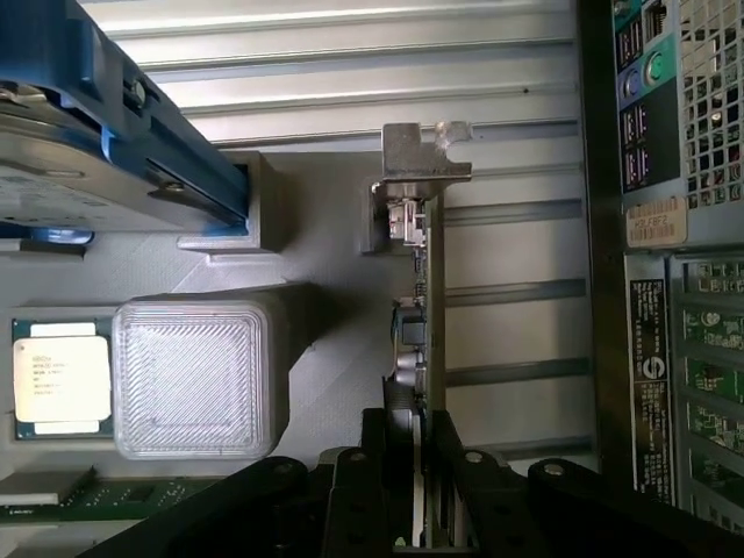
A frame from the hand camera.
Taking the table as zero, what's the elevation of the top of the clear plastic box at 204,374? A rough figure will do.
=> 14cm.
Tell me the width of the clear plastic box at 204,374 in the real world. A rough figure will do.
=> 3cm.
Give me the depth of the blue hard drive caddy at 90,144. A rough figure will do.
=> 9cm.
